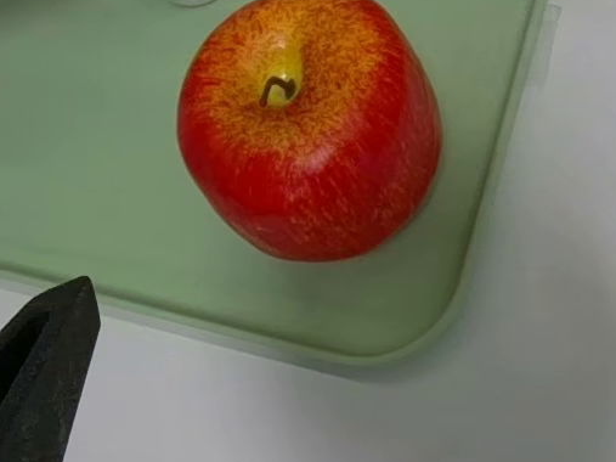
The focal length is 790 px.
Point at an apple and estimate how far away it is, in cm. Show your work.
Location: (306, 123)
Edges: (234, 14), (389, 238)
Apparent size = sqrt((389 - 234)^2 + (238 - 14)^2) = 272 px
Real size: about 7.9 cm
Depth = focal length * real size / apparent size = 790 * 7.9 / 272 = 22.9 cm
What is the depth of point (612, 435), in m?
0.235
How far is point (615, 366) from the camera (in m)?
0.239
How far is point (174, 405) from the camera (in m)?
0.288
